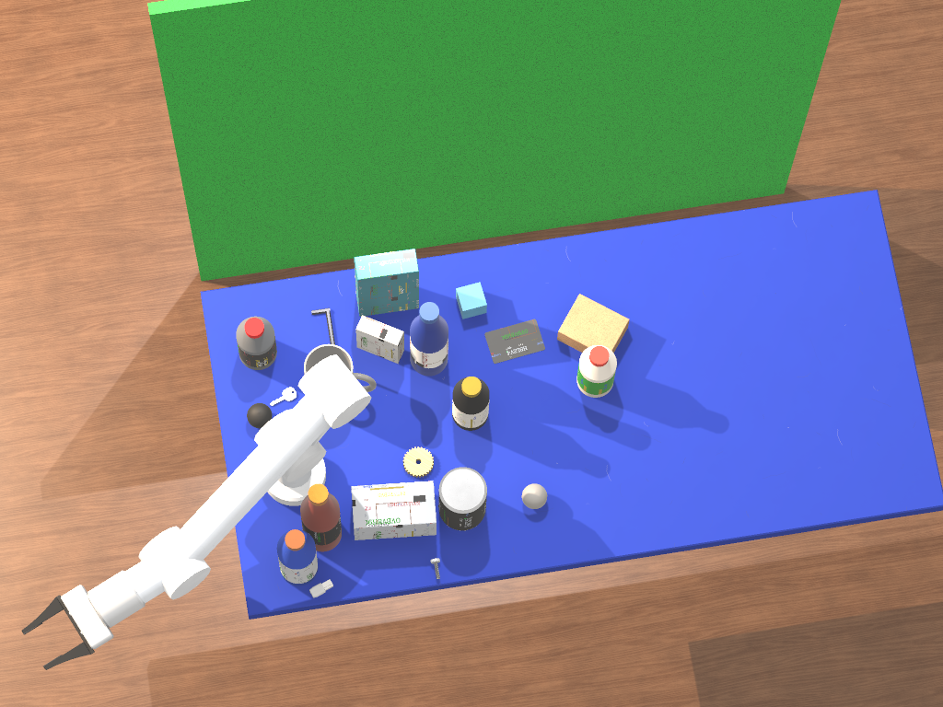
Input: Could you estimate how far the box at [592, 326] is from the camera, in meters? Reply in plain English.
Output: 5.14 metres from the camera.
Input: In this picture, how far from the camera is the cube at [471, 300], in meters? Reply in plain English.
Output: 5.16 metres from the camera.
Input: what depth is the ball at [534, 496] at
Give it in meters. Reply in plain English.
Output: Roughly 5.06 metres.
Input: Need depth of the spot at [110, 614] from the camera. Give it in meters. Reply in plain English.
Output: That's 4.90 metres.
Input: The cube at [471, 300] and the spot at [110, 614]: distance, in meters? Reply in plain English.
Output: 0.77 metres or so.
